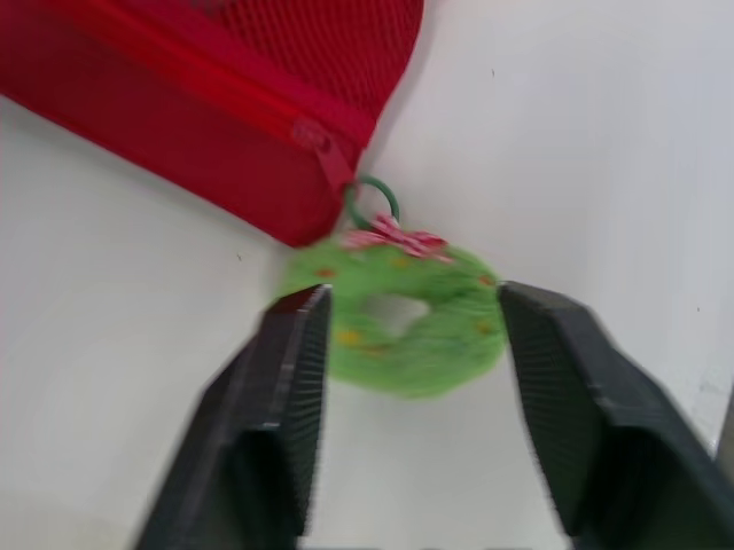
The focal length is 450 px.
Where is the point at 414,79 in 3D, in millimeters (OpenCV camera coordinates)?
(19, -77, 176)

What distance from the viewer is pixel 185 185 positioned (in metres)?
0.15

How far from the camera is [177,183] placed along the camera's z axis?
14.8 centimetres

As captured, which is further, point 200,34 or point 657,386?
point 200,34

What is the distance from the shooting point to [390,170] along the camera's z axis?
169 millimetres

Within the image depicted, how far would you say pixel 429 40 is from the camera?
17.9cm

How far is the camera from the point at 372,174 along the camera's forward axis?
0.548 feet

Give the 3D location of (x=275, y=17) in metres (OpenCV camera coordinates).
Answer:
(-0.030, -0.086, 0.149)

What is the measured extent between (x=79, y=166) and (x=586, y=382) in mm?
152

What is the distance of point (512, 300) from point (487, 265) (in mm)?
83

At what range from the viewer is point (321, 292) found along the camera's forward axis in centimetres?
9.3

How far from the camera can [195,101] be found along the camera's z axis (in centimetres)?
14.3

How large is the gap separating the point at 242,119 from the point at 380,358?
0.09 metres

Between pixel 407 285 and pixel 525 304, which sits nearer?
pixel 525 304

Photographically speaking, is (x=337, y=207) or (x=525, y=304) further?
(x=337, y=207)

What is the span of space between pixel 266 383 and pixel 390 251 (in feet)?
0.29

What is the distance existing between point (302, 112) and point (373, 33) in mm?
42

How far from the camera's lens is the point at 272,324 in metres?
0.07

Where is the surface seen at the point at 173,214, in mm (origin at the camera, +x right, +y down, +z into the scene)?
(-63, -20, 147)

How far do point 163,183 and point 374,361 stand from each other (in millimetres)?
90

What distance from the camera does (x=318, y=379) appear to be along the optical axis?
7.8 cm
